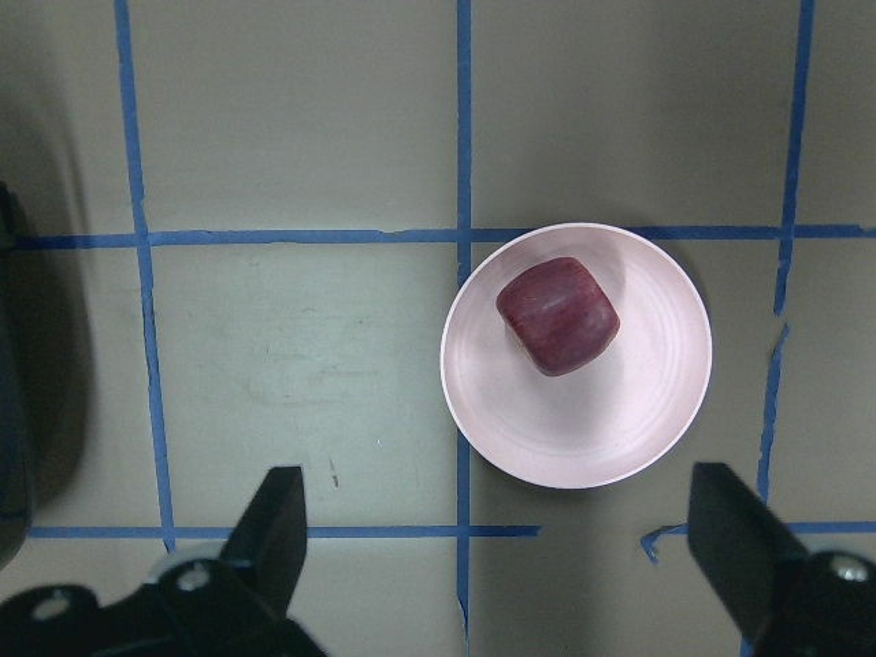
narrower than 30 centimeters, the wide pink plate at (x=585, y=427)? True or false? true
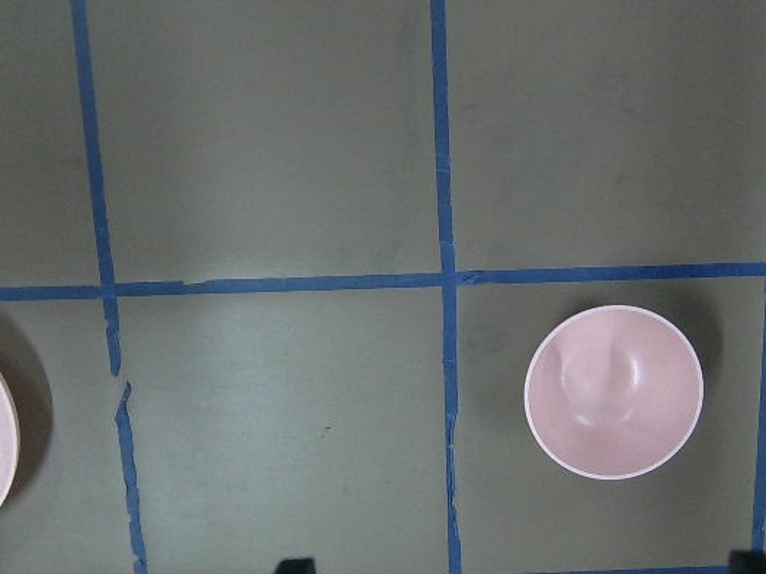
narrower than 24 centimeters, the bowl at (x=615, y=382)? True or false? true
